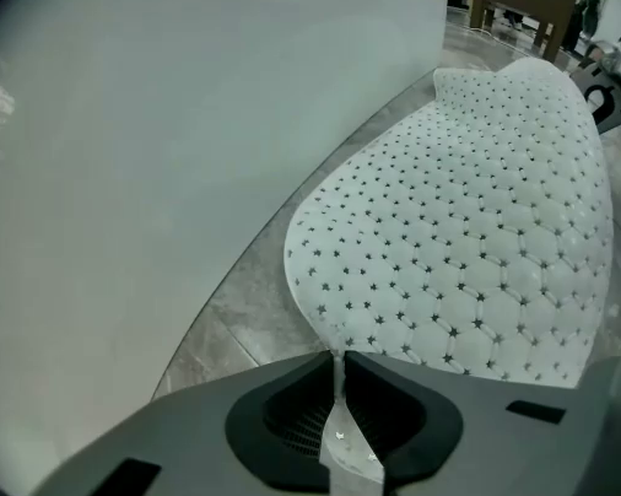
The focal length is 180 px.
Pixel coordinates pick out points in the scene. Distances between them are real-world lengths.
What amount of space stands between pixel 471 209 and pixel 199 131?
0.20m

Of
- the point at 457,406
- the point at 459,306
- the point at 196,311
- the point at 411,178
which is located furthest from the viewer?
the point at 196,311

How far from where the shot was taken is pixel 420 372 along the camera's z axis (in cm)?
6.1

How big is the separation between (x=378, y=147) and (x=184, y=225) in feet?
0.61

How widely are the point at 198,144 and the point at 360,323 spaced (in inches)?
6.35

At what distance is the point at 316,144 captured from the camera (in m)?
0.18

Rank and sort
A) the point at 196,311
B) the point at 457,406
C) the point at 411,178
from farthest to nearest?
the point at 196,311
the point at 411,178
the point at 457,406

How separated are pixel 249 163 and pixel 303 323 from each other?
0.14 m

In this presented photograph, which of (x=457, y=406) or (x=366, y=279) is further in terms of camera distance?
(x=366, y=279)

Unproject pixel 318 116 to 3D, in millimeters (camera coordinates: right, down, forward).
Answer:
(5, -130, 164)

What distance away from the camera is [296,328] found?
14.7 centimetres

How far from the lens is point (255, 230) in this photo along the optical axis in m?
0.19

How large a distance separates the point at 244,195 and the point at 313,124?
0.315ft

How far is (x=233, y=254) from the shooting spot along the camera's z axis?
0.601 feet

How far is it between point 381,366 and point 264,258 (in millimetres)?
140

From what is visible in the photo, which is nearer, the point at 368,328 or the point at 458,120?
the point at 368,328

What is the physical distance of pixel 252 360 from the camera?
149mm

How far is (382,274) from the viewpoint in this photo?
0.397 feet

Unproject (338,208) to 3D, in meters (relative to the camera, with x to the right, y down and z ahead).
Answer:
(0.022, -0.033, 0.151)

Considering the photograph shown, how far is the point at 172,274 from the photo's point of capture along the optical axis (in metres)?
0.14

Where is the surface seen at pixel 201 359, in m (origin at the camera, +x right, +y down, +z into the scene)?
(-0.117, 0.113, 0.165)

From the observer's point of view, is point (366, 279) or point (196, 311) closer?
point (366, 279)

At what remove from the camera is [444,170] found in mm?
129
